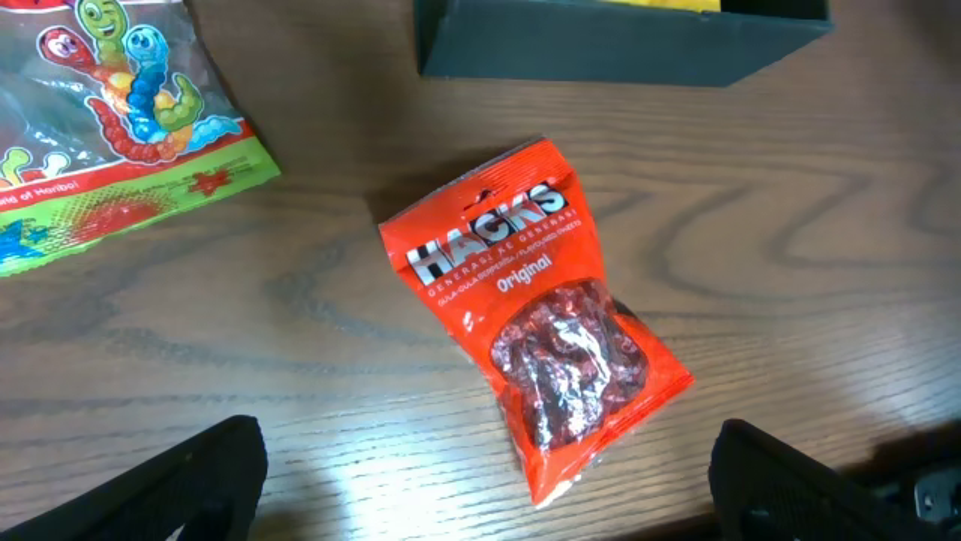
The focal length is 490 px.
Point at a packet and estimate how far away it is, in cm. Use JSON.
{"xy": [491, 245], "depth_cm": 24.3}
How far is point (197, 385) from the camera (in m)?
0.225
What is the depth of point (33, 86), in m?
0.182
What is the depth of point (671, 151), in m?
0.306
